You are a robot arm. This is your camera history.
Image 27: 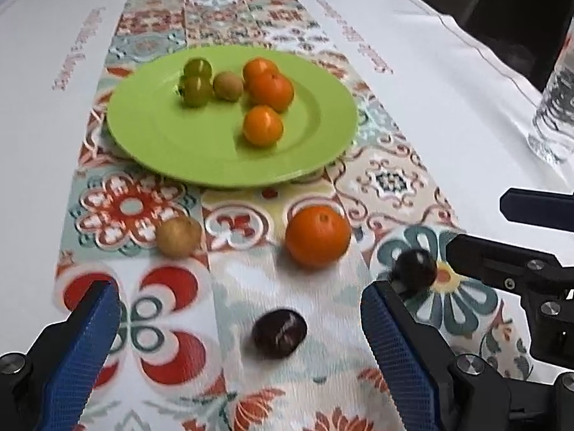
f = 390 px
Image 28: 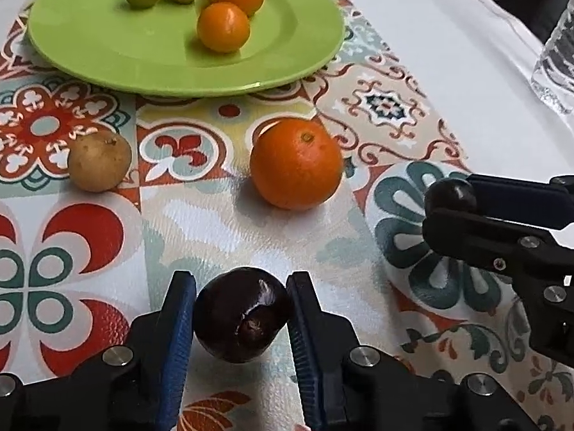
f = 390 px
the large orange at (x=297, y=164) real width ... 40 mm
